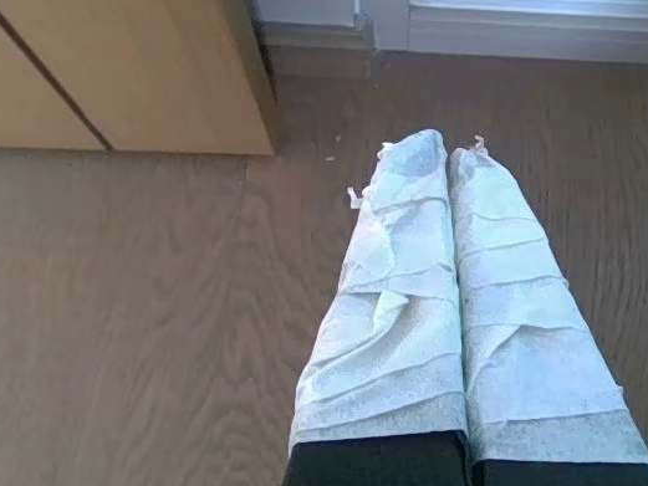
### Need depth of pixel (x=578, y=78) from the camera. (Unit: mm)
Somewhere near 796 millimetres.

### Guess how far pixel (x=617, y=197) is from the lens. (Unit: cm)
About 76.0 centimetres.

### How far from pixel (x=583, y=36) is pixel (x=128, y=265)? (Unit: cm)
Looks like 48.4 centimetres.

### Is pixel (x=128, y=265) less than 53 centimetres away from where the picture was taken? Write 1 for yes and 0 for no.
0

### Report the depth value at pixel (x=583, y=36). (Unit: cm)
That's 76.4 centimetres.

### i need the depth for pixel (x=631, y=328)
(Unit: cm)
It's roughly 72.4 centimetres from the lens.

